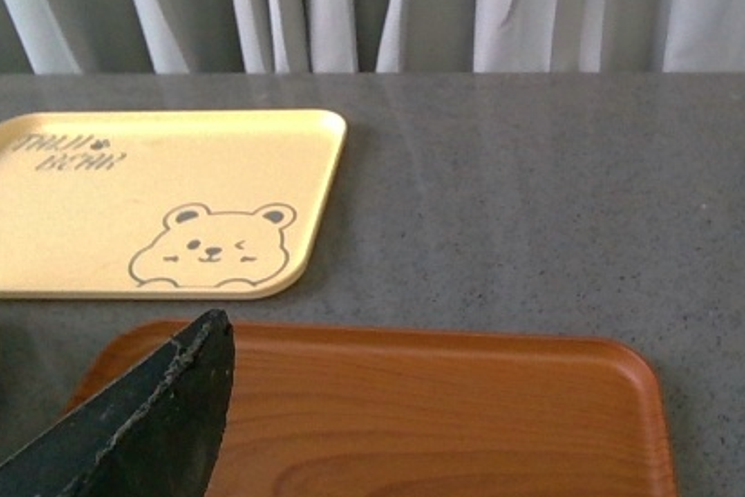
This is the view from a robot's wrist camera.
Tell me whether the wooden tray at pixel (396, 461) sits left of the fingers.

Yes.

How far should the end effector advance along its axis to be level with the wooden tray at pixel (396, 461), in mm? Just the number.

156

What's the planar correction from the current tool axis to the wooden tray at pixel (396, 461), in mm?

left: 45, down: 228

